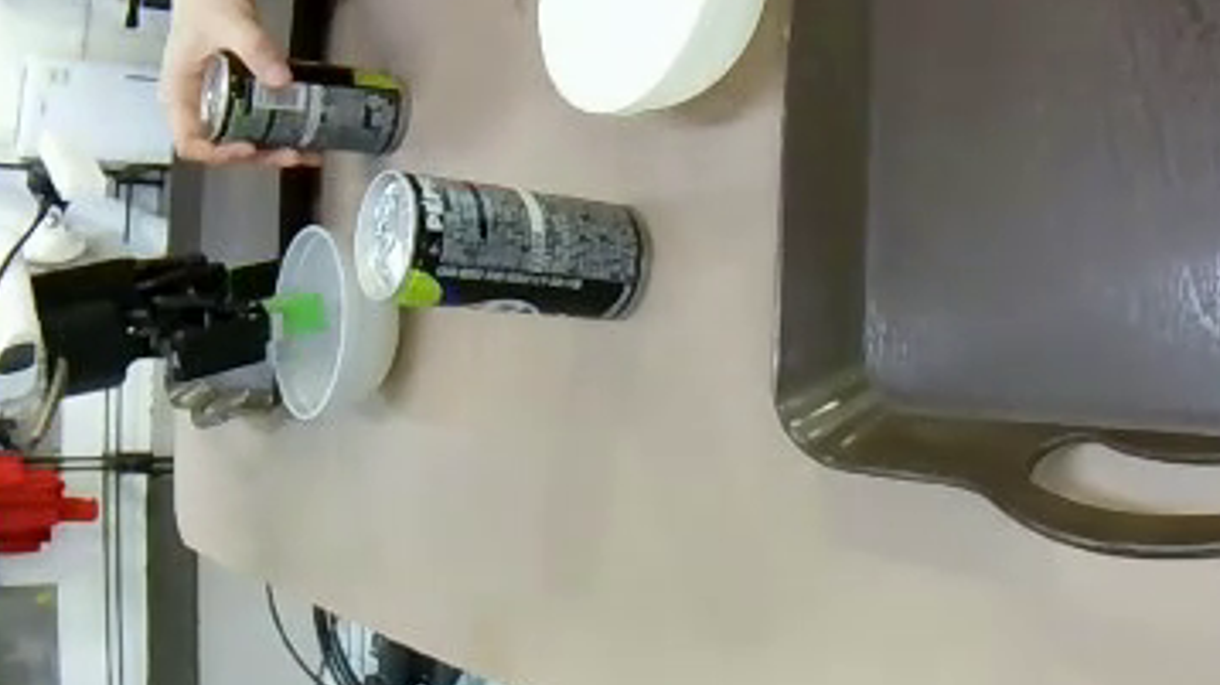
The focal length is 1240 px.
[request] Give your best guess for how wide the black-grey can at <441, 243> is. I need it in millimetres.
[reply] Around 48 millimetres.
